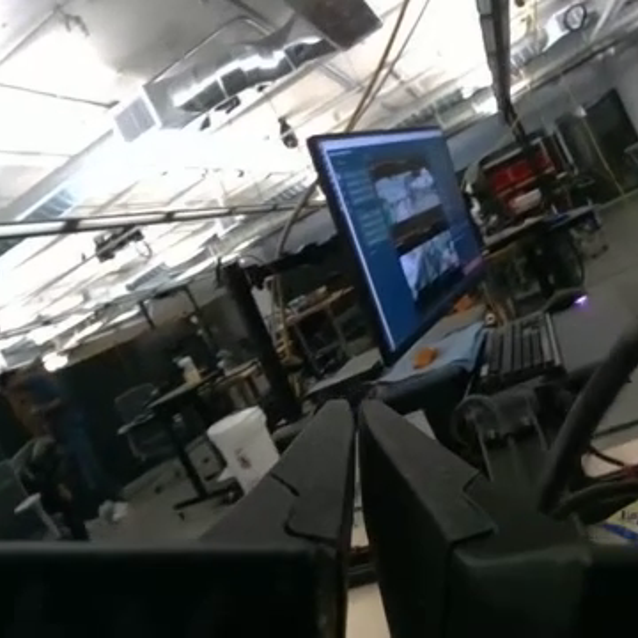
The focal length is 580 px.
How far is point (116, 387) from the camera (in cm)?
510.2
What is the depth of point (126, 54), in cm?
357.5
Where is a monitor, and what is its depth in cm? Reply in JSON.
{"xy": [387, 171], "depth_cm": 118.5}
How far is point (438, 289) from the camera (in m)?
1.288
